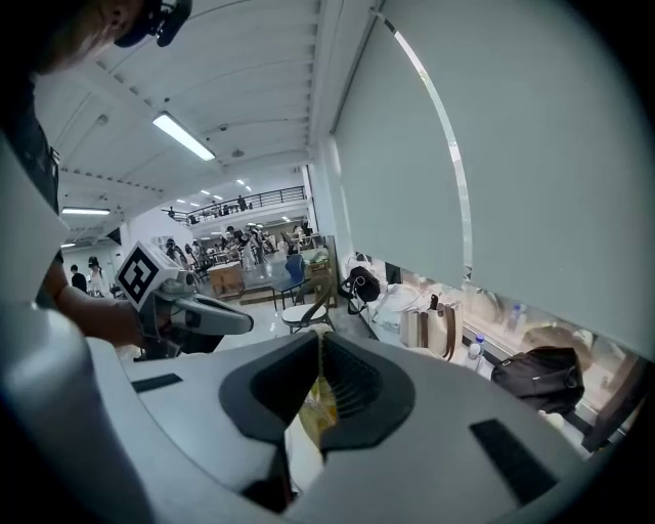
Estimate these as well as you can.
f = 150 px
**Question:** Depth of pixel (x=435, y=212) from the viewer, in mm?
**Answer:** Roughly 683 mm from the viewpoint.

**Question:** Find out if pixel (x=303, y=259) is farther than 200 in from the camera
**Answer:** No.

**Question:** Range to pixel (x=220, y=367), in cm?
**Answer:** I'd estimate 5.1 cm.

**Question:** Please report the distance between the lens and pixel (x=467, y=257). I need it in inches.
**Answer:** I'd estimate 21.4 in.

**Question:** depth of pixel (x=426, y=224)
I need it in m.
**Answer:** Estimated at 0.769 m.

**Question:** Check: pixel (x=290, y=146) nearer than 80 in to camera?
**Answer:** No.

